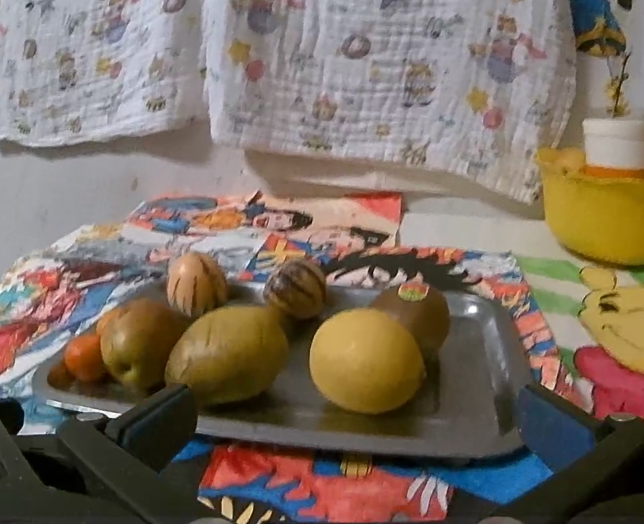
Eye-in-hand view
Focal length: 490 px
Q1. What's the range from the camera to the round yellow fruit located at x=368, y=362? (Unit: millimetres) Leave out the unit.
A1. 248

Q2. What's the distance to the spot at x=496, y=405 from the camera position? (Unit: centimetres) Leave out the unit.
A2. 26.1

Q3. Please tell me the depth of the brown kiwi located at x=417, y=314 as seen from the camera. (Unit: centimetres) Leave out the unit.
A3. 29.0

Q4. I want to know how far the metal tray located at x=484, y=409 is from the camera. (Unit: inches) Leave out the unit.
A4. 10.2

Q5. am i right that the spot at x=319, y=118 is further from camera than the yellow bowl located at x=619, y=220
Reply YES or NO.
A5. YES

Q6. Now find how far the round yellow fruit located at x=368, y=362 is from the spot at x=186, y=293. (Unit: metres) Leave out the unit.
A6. 0.177

